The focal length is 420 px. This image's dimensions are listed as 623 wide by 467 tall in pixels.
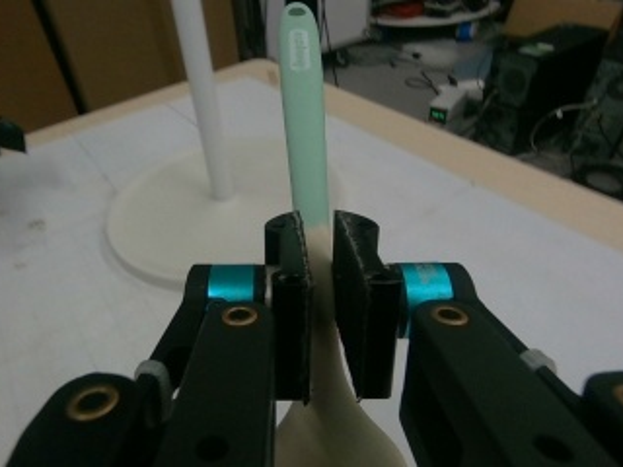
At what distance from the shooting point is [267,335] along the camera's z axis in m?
0.062

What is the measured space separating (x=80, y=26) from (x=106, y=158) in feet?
4.628

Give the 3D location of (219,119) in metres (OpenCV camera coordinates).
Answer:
(-0.073, -0.089, 0.326)

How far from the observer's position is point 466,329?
0.216 ft

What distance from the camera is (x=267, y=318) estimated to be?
0.066 meters

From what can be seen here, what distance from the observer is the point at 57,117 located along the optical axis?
171.4 cm

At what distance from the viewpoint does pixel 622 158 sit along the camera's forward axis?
1.573 metres

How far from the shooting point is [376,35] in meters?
2.747

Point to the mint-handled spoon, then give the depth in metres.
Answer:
[302, 117], 0.117 metres

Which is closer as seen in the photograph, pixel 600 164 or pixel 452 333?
pixel 452 333

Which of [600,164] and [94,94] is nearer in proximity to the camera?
[600,164]

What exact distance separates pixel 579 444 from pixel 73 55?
190.2 centimetres

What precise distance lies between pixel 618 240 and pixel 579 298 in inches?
3.65

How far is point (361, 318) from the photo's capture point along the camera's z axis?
79 millimetres

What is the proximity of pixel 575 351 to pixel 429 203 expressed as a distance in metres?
0.155

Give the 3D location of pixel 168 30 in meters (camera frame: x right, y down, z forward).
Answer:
(-0.604, -0.859, 1.731)

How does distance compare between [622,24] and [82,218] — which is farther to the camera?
[622,24]

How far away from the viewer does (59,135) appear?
55.2 centimetres
